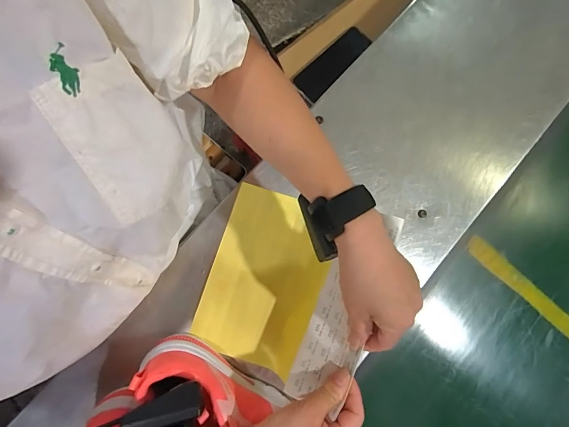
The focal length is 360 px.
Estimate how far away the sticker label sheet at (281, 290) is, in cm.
40.9
